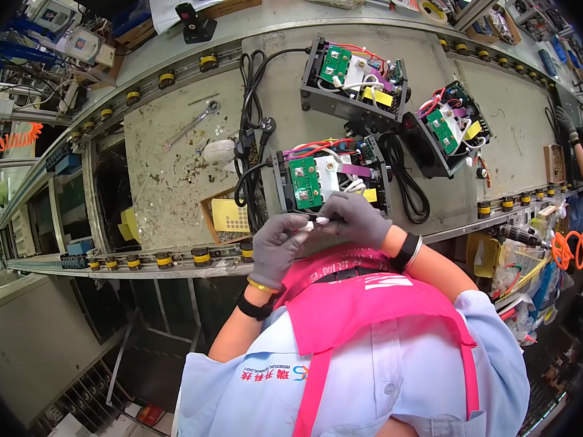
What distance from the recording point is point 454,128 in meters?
0.383

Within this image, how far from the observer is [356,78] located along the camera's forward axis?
1.229ft

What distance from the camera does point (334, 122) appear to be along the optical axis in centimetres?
50.9

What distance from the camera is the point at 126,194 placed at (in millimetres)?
780

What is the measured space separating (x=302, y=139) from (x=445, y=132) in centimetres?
33.1

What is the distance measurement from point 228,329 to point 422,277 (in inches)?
12.76

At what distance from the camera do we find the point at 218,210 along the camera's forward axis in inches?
22.85

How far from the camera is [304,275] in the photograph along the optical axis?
0.413 m

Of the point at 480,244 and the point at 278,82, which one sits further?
the point at 480,244

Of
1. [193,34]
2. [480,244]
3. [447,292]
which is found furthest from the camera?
[480,244]

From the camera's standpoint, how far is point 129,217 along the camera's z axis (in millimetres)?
782

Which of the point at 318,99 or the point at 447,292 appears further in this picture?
the point at 318,99

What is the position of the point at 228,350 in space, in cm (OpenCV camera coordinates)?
(-10.3, 21.8, 31.3)

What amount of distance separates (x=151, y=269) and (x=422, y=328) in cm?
70.7

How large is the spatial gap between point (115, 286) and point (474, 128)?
1929 mm

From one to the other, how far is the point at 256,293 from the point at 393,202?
1.218ft

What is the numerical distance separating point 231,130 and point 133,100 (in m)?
0.369

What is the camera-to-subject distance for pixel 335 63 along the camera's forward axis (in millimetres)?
363

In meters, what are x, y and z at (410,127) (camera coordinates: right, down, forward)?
(0.254, -0.191, 0.399)

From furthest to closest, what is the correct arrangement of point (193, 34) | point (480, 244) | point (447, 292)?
point (480, 244), point (193, 34), point (447, 292)

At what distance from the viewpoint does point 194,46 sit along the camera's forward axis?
1.483ft

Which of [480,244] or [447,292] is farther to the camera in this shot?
[480,244]

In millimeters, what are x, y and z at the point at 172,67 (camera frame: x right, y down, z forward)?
(-361, -460, 494)
